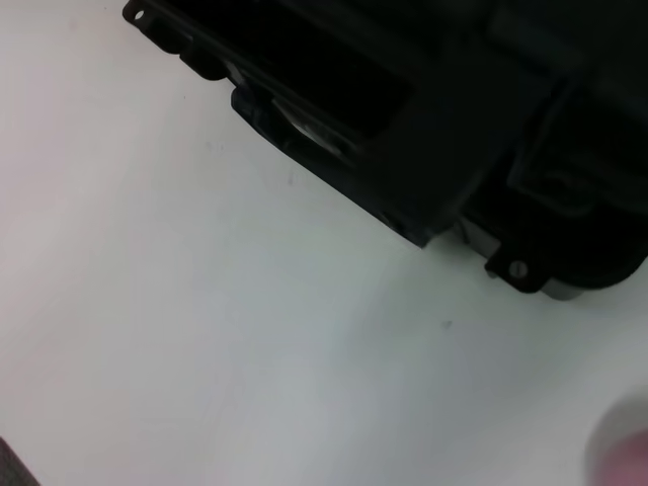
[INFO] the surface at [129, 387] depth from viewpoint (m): 0.36
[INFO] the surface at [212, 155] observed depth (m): 0.38
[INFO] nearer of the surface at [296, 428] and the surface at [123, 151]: surface at [296, 428]
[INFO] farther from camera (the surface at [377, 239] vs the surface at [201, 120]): surface at [201, 120]
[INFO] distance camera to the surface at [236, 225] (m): 0.36
